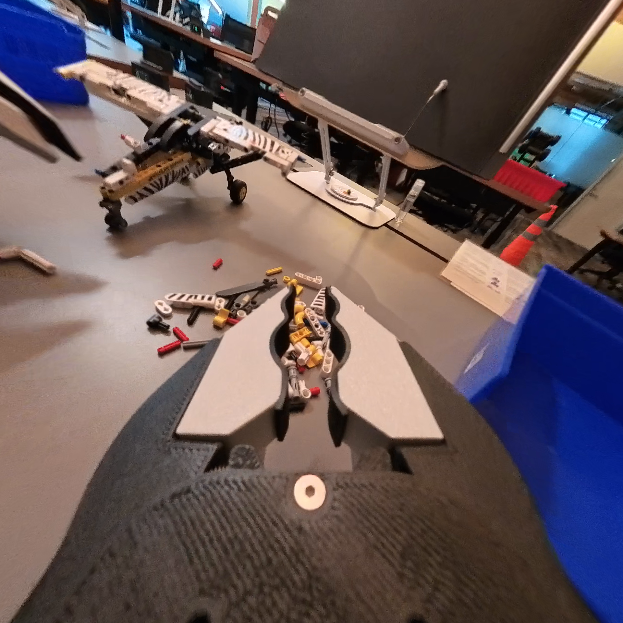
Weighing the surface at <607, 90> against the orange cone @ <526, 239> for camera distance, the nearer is the orange cone @ <526, 239>.
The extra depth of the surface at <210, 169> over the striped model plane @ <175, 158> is 5.3 centimetres.
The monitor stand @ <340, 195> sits 54.1 centimetres from the camera.
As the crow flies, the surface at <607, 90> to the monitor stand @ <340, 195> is 680.1 centimetres.
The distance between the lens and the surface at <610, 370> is 28.8 centimetres.
